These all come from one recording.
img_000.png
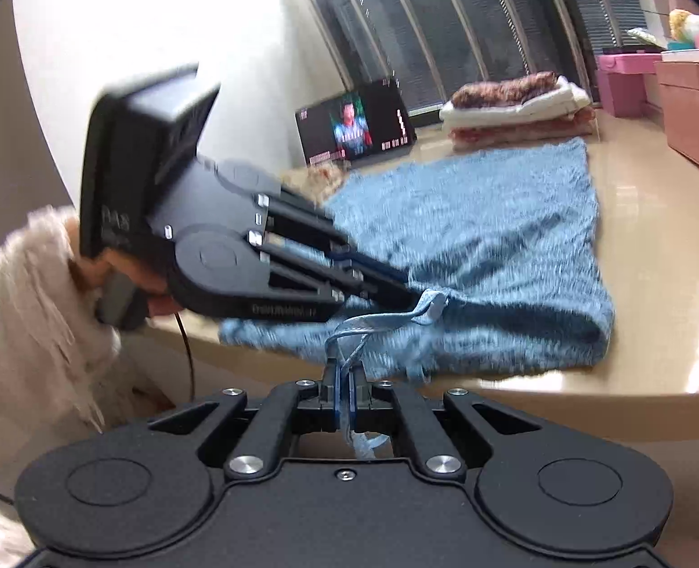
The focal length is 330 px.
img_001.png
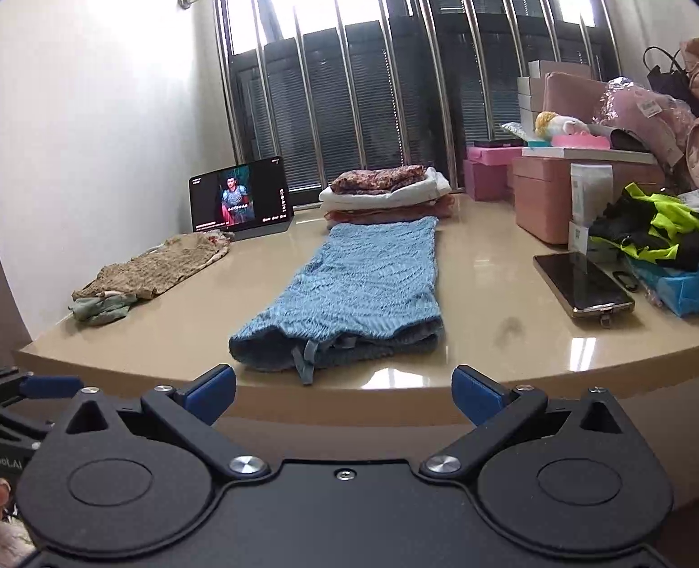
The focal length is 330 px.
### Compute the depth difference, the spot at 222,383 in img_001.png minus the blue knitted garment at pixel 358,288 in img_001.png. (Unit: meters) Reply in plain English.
Depth difference is -0.279 m.

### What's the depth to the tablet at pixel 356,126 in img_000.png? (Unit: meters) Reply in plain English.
I'd estimate 0.782 m.

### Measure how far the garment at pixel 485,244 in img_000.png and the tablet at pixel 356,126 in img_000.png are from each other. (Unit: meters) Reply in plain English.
I'd say 0.666 m.

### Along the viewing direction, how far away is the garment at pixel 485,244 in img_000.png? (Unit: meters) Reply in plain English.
It's about 0.231 m away.

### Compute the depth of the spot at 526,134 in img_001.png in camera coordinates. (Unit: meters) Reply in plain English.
Approximately 0.674 m.

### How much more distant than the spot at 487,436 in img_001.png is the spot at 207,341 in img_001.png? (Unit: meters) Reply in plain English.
Approximately 0.278 m.

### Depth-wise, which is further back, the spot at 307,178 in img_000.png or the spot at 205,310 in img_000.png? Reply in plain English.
I think the spot at 307,178 in img_000.png.

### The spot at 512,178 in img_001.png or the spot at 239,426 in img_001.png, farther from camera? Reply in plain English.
The spot at 512,178 in img_001.png is deeper.

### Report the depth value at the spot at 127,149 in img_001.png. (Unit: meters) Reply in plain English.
It's 0.668 m away.

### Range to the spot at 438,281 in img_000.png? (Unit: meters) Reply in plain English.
The spot at 438,281 in img_000.png sits about 0.229 m away.

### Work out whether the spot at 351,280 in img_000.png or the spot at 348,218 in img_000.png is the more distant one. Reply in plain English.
That would be the spot at 348,218 in img_000.png.

